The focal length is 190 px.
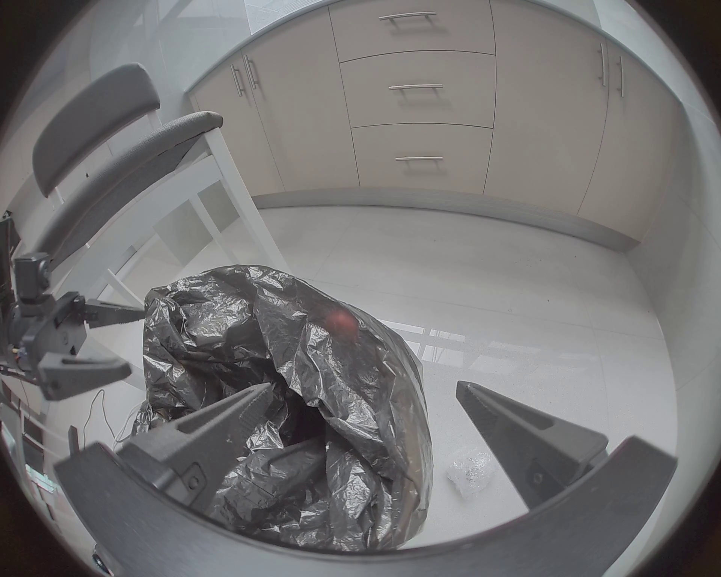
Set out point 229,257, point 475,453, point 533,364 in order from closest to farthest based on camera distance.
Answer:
1. point 475,453
2. point 533,364
3. point 229,257

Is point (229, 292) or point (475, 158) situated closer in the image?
point (229, 292)

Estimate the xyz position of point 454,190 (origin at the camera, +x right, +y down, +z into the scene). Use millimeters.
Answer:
(327, -341, 592)

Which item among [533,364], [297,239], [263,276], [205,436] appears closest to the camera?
[205,436]

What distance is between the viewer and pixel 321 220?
0.797 m

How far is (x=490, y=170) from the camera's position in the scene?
488 millimetres

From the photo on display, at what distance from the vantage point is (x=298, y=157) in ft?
2.213

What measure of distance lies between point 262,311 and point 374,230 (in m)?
0.612

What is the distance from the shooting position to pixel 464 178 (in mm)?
546

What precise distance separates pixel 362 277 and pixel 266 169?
71.4cm

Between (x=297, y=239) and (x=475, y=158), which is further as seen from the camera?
(x=297, y=239)

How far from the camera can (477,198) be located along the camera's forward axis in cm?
60.5

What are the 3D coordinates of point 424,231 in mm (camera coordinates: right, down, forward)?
(222, -201, 646)

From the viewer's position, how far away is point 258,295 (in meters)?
0.132

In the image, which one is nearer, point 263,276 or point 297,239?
point 263,276

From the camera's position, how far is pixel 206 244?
856 millimetres

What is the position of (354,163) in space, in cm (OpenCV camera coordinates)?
(-2.4, -45.9, 64.0)

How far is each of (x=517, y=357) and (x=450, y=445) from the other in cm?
22.4

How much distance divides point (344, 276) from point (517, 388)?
0.495 m

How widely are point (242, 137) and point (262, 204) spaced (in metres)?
0.403

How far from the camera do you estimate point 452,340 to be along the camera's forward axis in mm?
379

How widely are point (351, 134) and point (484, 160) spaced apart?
1.464 ft

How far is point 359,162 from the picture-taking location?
24.76 inches
